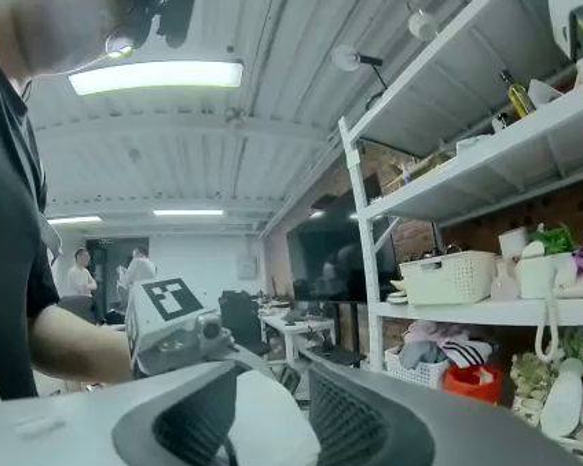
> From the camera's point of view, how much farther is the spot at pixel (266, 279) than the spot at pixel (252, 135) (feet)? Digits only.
8.8
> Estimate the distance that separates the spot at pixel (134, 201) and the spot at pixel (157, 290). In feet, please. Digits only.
13.1
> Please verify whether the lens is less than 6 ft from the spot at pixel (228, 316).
no
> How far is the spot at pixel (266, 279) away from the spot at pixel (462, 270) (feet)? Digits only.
14.7
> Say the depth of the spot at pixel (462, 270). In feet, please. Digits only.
1.6
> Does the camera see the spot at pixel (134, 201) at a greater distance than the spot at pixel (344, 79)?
yes
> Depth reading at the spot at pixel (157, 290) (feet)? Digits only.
0.6
